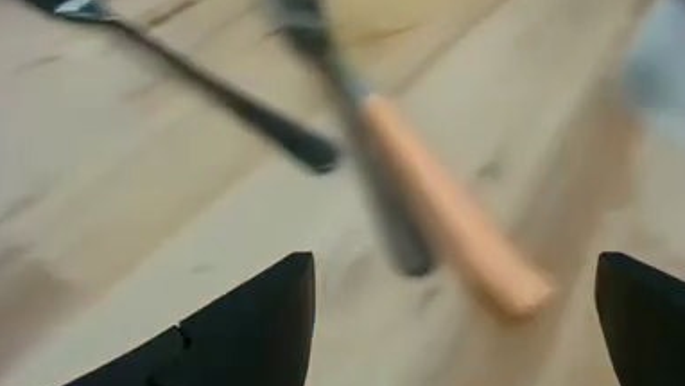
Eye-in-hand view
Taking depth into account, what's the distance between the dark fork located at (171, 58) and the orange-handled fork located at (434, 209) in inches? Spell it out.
five inches

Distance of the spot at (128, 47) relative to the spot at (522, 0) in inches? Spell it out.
nine inches

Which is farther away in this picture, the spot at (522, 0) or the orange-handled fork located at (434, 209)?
the spot at (522, 0)

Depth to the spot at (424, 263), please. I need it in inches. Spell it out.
eight inches

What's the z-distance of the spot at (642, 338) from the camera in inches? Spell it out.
three inches

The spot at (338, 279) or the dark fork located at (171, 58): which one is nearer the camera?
the spot at (338, 279)

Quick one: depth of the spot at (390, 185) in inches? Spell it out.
nine inches

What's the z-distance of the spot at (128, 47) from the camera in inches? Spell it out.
ten inches

